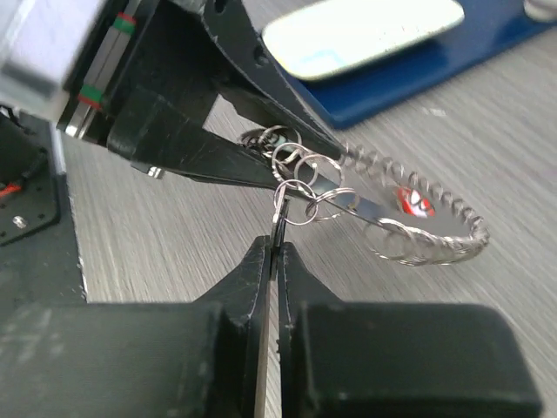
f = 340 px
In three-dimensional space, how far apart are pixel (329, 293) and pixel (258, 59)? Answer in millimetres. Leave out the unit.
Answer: 103
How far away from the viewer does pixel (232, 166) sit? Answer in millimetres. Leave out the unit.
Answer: 149
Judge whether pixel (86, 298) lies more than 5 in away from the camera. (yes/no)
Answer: yes
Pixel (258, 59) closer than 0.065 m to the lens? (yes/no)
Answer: no
